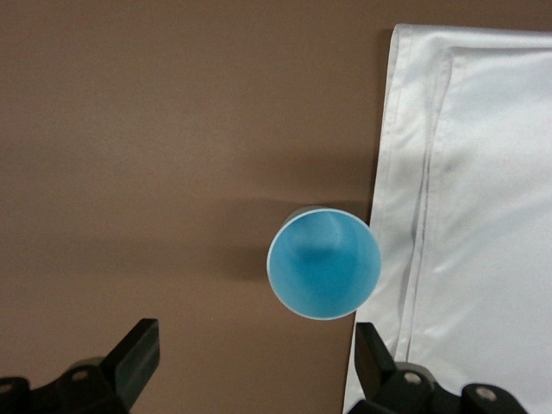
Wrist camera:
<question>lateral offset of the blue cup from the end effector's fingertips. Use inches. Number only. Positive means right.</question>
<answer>2.0</answer>
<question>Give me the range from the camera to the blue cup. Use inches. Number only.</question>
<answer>12.0</answer>
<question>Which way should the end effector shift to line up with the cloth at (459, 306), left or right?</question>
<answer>right</answer>
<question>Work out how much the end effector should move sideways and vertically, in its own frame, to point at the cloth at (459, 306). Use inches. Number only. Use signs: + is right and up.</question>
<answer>[7.0, -1.6]</answer>
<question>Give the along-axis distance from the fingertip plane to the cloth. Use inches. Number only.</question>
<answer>5.6</answer>
